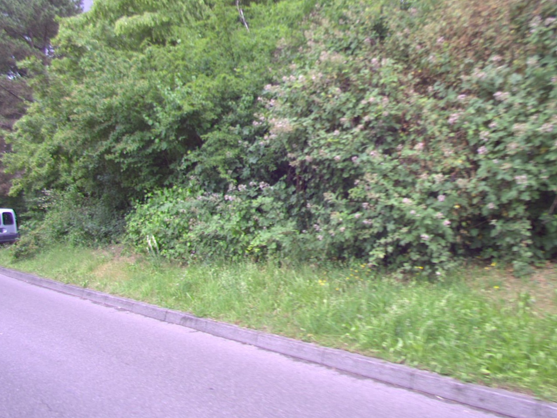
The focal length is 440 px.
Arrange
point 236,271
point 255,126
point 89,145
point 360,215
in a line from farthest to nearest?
point 89,145 → point 255,126 → point 236,271 → point 360,215

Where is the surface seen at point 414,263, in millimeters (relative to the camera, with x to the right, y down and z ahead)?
(1733, 675, 5413)

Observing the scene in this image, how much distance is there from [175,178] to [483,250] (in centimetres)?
690

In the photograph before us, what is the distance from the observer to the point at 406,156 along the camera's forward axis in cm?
578

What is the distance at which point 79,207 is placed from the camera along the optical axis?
14358mm

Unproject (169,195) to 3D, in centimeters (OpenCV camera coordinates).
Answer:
(-237, -29, 984)

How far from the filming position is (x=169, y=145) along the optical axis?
30.7 ft

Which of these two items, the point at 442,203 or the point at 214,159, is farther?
the point at 214,159

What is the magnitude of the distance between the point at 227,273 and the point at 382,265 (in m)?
2.64

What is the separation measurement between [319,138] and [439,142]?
1.81 meters

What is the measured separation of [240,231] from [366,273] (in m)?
2.60

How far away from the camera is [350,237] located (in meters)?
6.06

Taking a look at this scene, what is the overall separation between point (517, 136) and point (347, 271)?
2.90m

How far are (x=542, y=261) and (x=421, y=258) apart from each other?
153 cm

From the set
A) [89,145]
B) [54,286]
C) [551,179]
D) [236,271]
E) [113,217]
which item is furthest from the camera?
[113,217]

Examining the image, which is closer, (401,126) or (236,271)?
(401,126)

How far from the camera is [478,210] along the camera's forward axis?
516 cm

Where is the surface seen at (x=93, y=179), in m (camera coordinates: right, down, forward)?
(-5.32, -0.82, 13.23)

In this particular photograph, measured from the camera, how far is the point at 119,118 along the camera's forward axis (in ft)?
32.3

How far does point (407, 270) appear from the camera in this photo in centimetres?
553

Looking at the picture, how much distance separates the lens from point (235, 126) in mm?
9022

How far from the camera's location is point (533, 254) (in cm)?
457

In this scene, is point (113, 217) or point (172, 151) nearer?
point (172, 151)
